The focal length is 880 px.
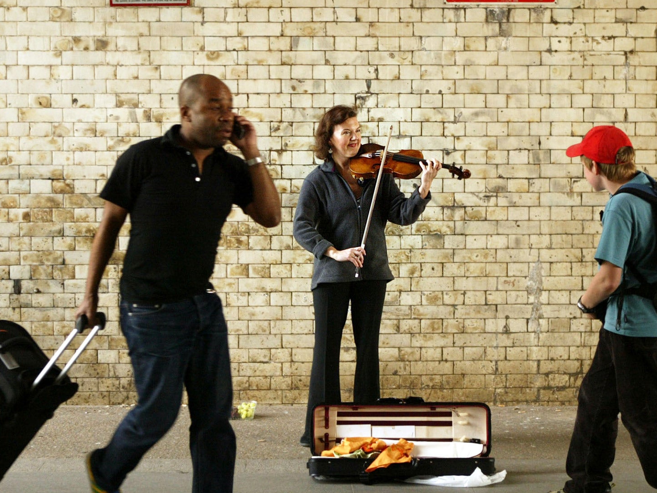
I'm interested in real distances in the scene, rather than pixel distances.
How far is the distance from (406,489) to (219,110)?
7.18 feet

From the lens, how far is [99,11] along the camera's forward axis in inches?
248

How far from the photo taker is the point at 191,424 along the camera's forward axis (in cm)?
361

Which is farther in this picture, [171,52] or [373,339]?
[171,52]

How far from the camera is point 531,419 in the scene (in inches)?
236

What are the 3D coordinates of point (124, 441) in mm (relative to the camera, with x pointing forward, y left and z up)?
(3538, 814, -778)

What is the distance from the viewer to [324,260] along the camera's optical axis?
16.7ft

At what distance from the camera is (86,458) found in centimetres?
371

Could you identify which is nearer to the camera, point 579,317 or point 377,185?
point 377,185

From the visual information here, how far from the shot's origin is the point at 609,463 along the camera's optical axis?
13.5 ft

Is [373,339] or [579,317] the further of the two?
[579,317]

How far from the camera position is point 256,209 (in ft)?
12.1

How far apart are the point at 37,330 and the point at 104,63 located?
2.00 metres

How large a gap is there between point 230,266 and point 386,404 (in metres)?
2.00

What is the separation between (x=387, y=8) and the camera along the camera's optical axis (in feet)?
20.7

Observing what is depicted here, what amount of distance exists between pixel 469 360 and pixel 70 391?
3.46m

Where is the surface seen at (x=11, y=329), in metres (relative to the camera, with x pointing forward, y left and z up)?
(3.87, 1.38, -0.36)

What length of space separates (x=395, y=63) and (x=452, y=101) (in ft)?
1.63

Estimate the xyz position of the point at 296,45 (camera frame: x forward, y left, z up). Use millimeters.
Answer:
(6322, 227, 1452)

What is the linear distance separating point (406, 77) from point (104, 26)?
7.21 feet

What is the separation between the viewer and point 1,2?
248 inches
